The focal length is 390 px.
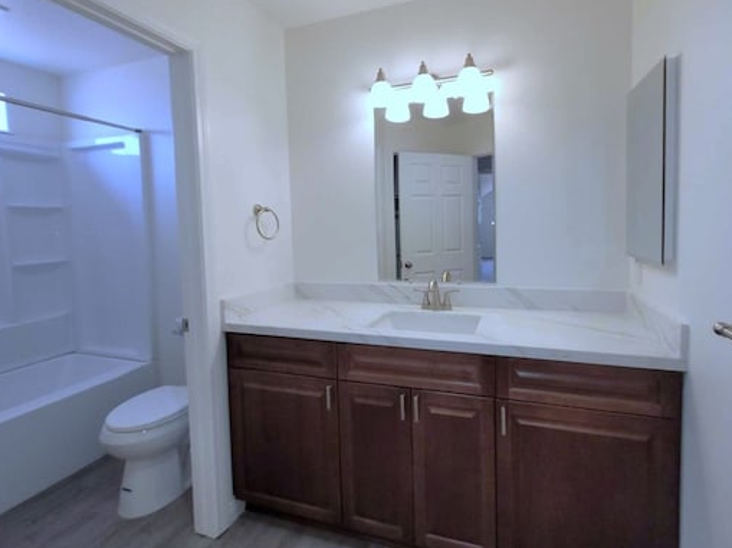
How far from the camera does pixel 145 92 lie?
8.37ft

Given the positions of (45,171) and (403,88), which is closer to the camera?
(403,88)

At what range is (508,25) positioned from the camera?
5.55 feet

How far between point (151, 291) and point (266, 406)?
1.39 m

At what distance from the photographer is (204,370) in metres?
1.78

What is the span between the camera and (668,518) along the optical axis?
1.19m

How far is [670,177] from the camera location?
1.15 m

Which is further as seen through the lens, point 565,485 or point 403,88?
point 403,88

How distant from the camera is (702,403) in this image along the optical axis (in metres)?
1.03

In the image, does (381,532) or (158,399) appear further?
(158,399)

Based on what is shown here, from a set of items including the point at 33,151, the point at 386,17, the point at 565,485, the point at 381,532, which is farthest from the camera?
the point at 33,151

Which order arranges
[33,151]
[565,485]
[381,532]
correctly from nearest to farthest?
[565,485] < [381,532] < [33,151]

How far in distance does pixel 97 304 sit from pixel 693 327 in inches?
134

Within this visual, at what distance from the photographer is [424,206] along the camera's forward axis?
2.01 m

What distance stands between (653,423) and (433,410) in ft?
2.30

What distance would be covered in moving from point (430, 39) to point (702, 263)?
1.54 m

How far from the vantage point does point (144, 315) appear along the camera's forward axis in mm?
2726

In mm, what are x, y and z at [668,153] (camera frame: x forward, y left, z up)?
(1151, -963, 385)

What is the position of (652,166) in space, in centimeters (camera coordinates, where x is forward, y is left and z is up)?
(126, -99, 37)

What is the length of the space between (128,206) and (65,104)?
2.96 feet

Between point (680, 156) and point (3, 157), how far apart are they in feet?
11.9

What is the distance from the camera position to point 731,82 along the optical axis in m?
0.82

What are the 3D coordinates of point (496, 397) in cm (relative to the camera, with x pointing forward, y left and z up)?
(138, -46, -43)
